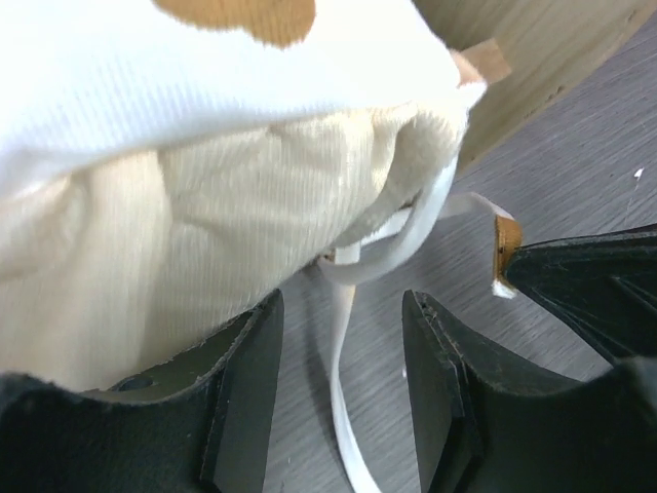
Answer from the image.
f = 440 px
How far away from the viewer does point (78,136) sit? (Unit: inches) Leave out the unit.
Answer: 3.2
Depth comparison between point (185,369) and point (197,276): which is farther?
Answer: point (197,276)
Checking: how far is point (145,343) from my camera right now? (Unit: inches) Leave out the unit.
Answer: 4.3
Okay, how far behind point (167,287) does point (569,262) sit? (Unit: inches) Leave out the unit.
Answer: 1.5
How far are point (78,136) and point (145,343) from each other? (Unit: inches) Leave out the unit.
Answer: 2.0
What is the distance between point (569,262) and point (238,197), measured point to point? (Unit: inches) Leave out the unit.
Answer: 4.4
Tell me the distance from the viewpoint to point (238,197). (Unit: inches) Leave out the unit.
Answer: 4.0
